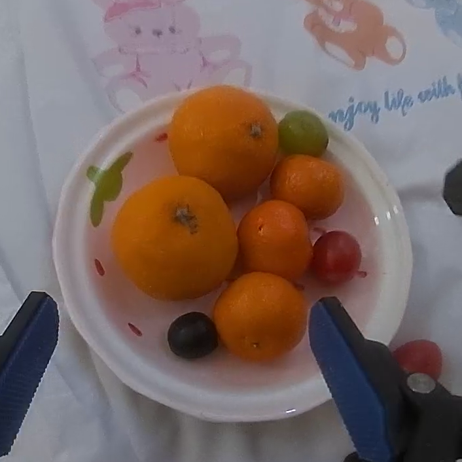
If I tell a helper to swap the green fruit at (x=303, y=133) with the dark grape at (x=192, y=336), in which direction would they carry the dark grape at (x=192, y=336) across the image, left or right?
Right.
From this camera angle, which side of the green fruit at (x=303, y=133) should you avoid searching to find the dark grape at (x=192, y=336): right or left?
Right.
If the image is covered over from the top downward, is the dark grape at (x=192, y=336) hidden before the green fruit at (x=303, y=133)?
No.
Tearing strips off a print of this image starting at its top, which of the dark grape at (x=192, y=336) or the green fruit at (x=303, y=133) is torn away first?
The green fruit.
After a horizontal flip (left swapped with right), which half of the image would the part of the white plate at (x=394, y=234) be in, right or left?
Left.
